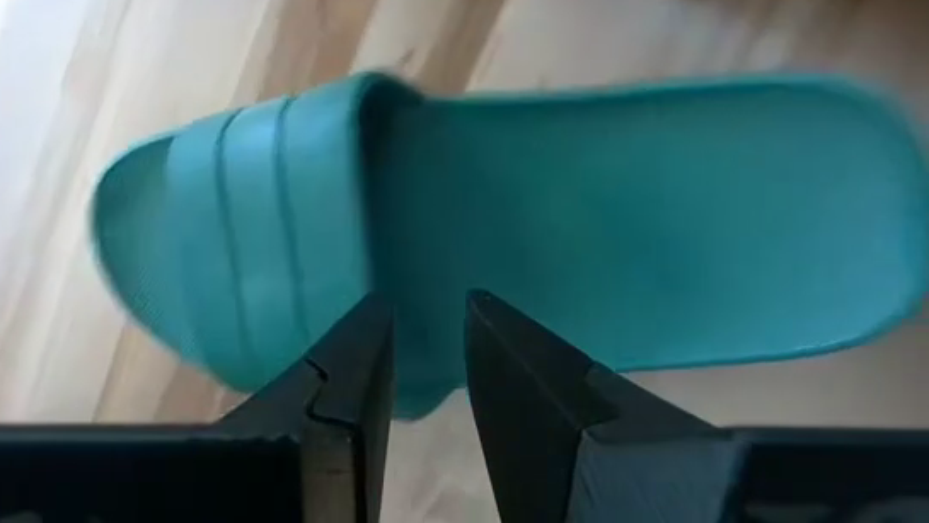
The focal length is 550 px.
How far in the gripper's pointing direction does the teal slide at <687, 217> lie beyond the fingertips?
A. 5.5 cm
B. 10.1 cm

A. 5.5 cm

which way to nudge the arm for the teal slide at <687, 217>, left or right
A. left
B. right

B. right

